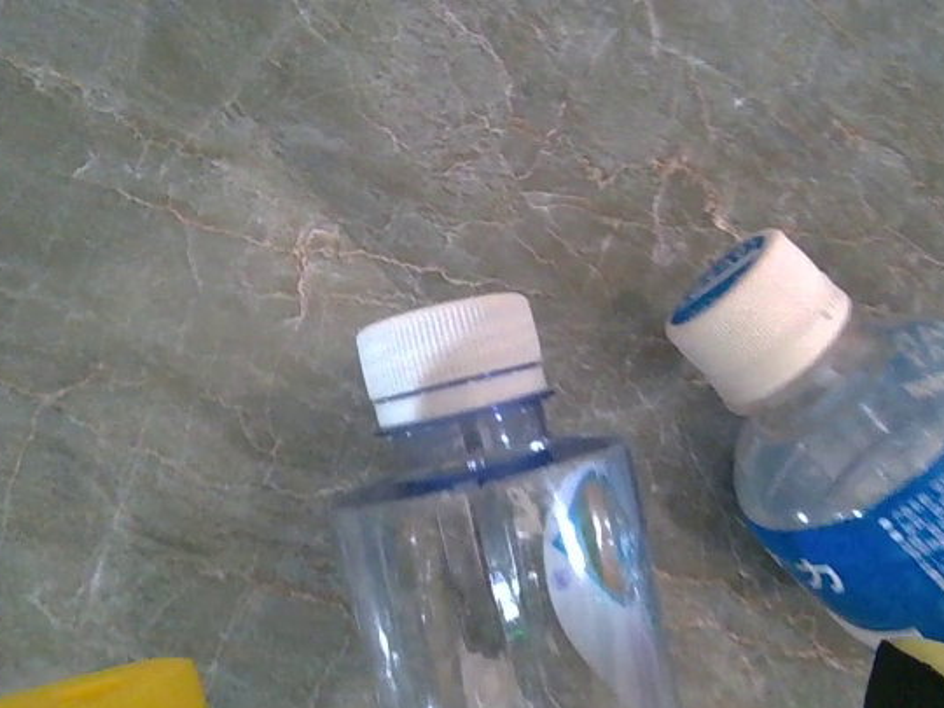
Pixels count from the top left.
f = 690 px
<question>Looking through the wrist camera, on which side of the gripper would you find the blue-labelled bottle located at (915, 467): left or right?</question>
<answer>right</answer>
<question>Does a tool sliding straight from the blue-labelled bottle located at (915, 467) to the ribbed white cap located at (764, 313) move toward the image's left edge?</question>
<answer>yes</answer>
